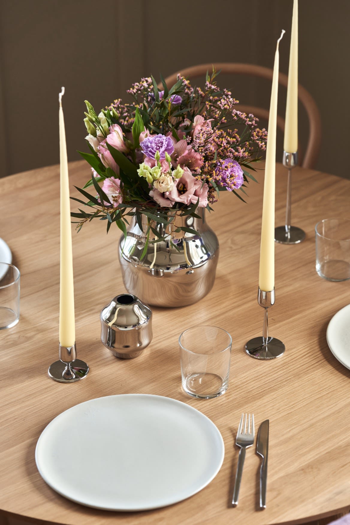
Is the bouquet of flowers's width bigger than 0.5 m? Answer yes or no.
no
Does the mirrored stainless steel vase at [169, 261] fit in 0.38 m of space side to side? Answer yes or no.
yes
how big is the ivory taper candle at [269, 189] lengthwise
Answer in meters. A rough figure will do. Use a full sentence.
In the real world, the longest dimension of the ivory taper candle at [269, 189] is about 0.4 m.
